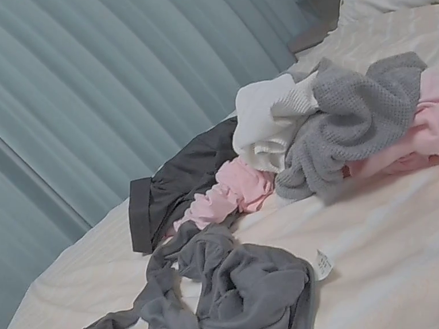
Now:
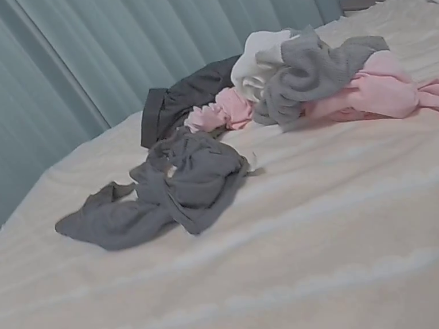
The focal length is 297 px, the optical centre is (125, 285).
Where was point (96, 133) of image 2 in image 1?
[78, 236]
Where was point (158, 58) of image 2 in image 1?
[128, 149]
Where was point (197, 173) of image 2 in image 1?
[256, 314]
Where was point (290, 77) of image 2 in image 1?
[332, 128]
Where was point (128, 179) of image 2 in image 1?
[130, 306]
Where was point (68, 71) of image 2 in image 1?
[38, 176]
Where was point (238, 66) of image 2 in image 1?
[242, 130]
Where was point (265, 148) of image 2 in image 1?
[317, 235]
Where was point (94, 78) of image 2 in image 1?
[66, 179]
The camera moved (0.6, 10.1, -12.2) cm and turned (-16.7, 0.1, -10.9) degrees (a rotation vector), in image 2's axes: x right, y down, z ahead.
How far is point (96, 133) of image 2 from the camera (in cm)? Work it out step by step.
In image 1: (78, 236)
Lens distortion: too large to triangulate
Depth ≈ 148.0 cm
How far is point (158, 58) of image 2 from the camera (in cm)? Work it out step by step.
In image 1: (128, 149)
Lens distortion: too large to triangulate
Depth ≈ 116.7 cm
